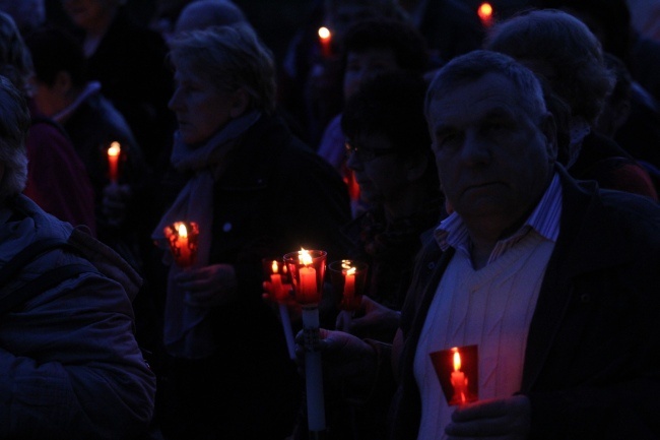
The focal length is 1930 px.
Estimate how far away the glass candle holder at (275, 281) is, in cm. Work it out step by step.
Endpoints: (276, 258), (279, 304)
True span: about 15.9 cm
Apparent span = sqrt((279 - 276)^2 + (304 - 258)^2) = 46 px
Depth = focal length * true span / apparent span = 1930 * 15.9 / 46 = 667.1 cm
